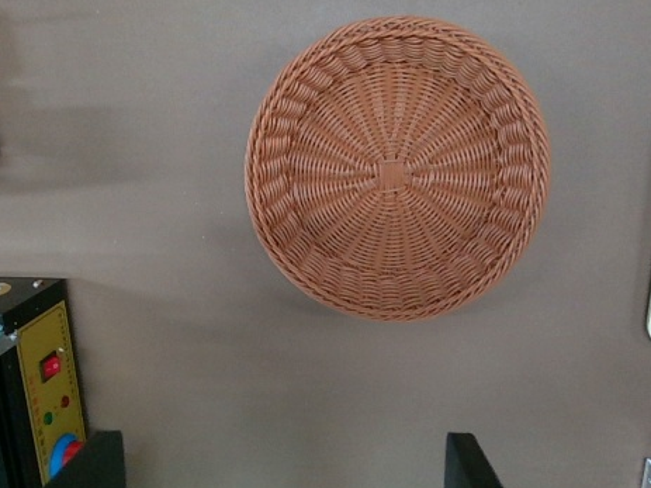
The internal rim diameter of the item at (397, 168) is 27.4 cm.
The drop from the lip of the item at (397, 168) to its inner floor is 4.6 cm.
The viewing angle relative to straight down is 15°.
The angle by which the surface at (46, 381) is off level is 89°.
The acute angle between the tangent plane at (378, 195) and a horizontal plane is 3°.
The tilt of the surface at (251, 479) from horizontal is 0°.
